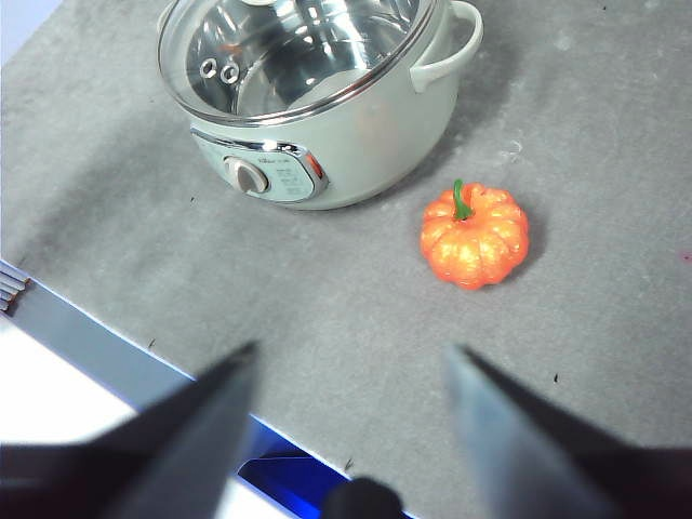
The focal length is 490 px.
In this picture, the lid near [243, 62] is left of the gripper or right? Left
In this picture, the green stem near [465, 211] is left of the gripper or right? Right
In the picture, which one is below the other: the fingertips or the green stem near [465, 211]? The fingertips
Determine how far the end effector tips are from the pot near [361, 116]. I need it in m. 0.26 m
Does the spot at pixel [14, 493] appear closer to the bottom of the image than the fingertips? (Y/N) Y
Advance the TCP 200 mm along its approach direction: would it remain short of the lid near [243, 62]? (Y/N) Y
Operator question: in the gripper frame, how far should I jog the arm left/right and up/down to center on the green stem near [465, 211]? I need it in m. 0.08 m right, 0.03 m down
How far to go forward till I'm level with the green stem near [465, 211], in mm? 236 mm
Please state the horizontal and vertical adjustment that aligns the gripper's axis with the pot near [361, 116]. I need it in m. 0.01 m right, 0.04 m up
